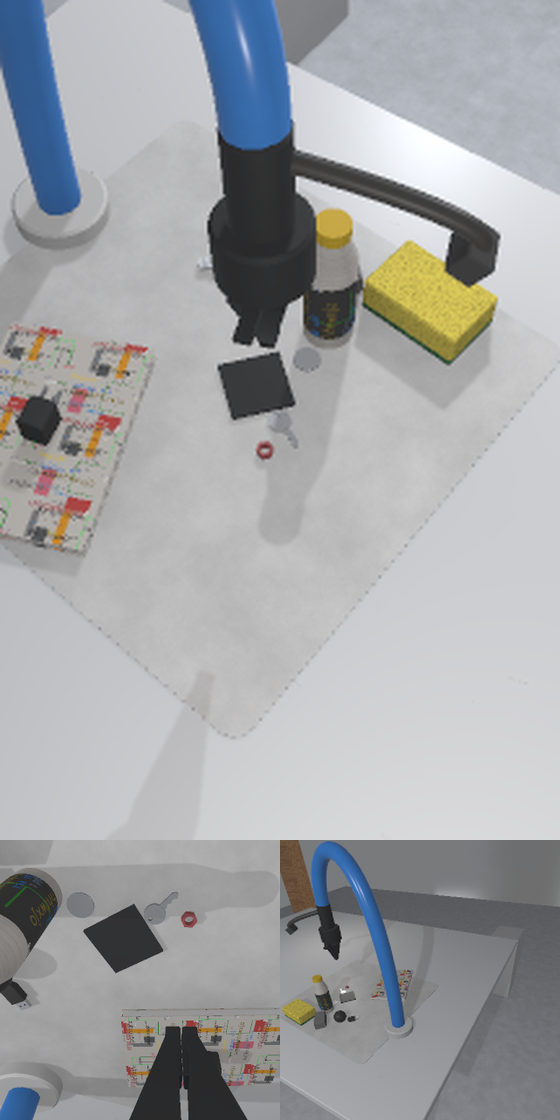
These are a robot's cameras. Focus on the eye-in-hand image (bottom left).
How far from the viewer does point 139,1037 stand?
1.155ft

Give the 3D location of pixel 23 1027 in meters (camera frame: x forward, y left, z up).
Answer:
(0.368, 0.136, -0.055)

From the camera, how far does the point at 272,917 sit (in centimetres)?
26.1

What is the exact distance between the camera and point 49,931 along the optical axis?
0.28 m

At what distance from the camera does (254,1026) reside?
33.3 cm

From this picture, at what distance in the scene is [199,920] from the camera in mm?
268

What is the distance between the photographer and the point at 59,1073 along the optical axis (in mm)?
420

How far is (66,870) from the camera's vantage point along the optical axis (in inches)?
9.71

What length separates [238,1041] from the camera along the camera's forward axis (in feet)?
1.15

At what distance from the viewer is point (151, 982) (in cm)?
31.6
